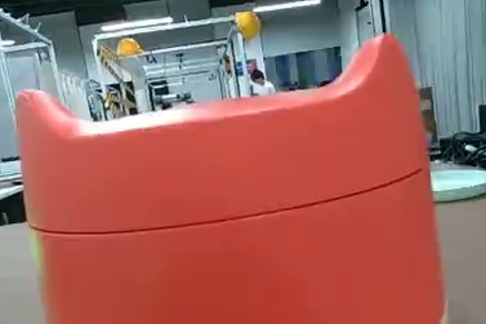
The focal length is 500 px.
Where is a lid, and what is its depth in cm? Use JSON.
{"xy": [246, 156], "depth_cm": 14.1}
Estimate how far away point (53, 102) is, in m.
0.16
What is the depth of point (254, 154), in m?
0.14
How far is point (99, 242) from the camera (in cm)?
15.3
